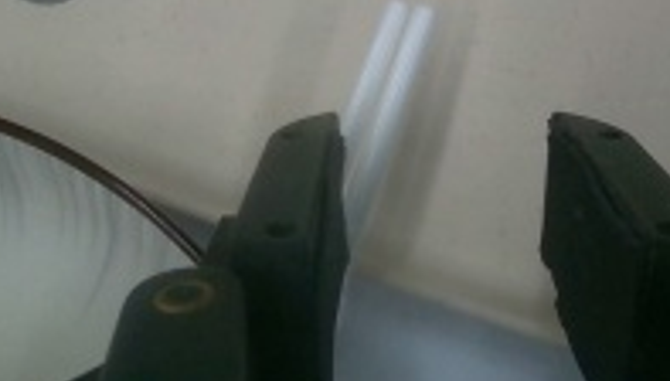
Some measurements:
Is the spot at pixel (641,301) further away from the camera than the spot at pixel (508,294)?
No.
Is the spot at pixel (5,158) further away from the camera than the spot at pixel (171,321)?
Yes.
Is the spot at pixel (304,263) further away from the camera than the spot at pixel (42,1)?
No.
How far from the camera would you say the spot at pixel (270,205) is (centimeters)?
8.2
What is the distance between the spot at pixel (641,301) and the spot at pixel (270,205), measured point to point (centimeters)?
4.0
